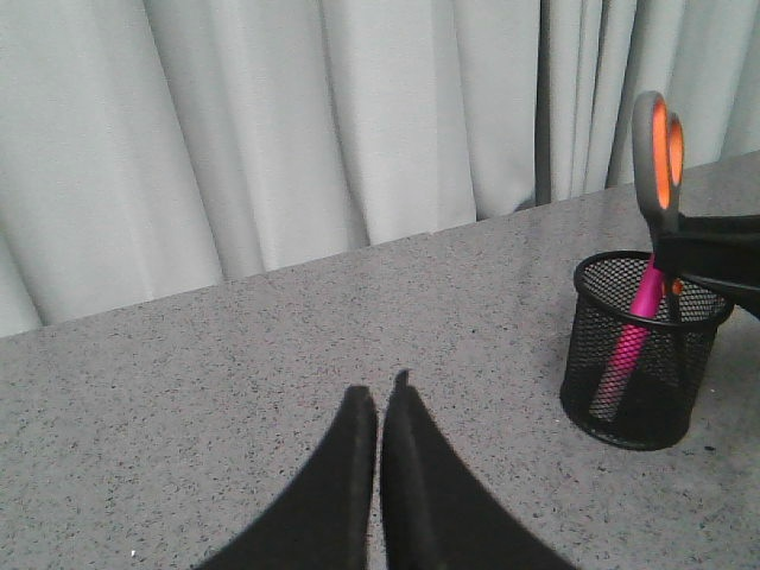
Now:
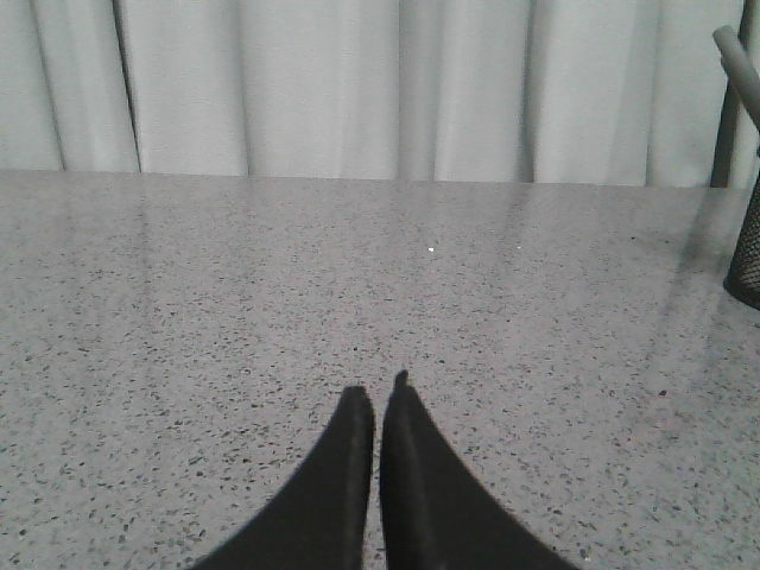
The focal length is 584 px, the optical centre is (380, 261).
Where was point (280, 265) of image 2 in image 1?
[91, 518]
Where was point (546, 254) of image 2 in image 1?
hidden
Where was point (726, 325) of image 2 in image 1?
[572, 475]
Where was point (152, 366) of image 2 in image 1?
out of view
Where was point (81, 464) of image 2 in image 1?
out of view
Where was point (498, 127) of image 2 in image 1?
[319, 200]
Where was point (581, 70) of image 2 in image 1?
[393, 128]
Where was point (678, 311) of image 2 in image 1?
[527, 463]
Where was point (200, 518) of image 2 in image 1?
out of view
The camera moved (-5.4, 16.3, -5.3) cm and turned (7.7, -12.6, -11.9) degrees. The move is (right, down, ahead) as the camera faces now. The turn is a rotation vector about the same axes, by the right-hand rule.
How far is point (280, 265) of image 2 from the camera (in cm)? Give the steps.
Same point in image 1: (91, 518)
Lens distortion: small
Corrected for the turn = (91, 518) rotated by (-7.7, 12.6, 11.9) degrees = (173, 537)
Disparity in y = 537 − 265 = 272 px
Pixels from centre = 537 − 261 = 276 px
Depth = (focal length × move down − pixels from centre × move ahead) ÷ disparity = (584 × 16.3 − 276 × (-5.3)) ÷ 272 = (9519.2 − (-1462.8)) ÷ 272 = 10982 ÷ 272 = 40.4 cm
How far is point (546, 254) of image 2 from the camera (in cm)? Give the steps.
Same point in image 1: hidden, so can't triangulate
Depth ≈ 45.4 cm
